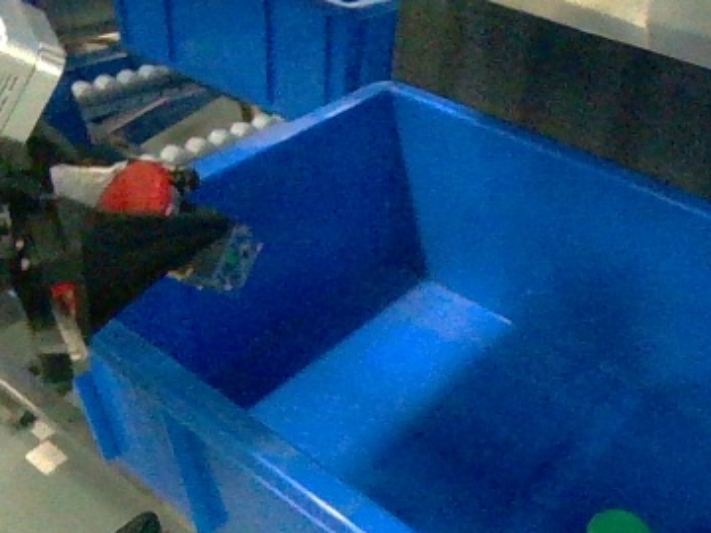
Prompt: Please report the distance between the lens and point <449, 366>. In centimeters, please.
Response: 62.9 cm

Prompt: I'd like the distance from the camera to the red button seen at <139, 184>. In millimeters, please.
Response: 368 mm

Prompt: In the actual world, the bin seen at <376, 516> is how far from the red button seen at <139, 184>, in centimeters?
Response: 18.0 cm

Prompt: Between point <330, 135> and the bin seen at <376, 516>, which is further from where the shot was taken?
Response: Point <330, 135>

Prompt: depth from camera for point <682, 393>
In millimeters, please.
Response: 574 mm

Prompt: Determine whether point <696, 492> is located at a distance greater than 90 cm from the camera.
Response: No

